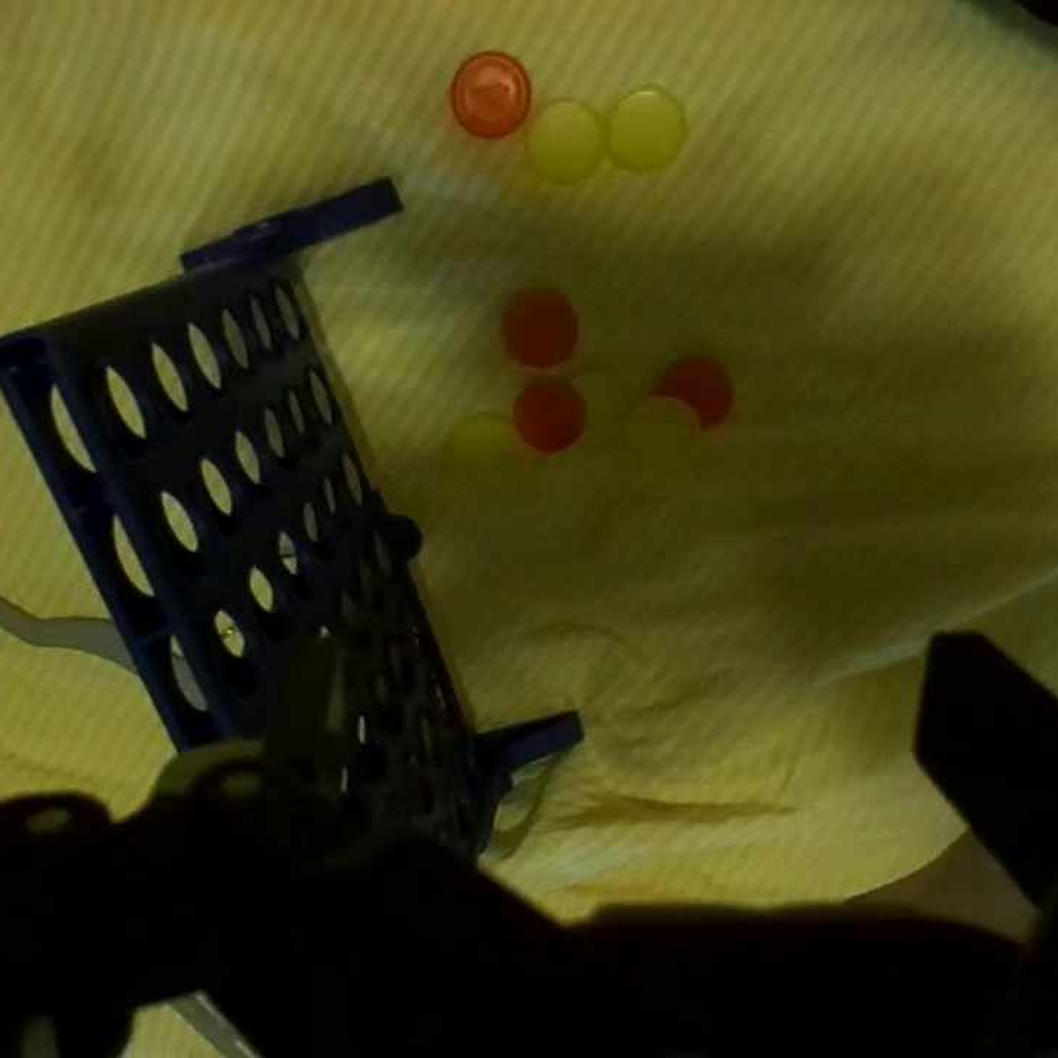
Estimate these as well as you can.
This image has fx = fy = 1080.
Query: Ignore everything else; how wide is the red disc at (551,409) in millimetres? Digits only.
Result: 32
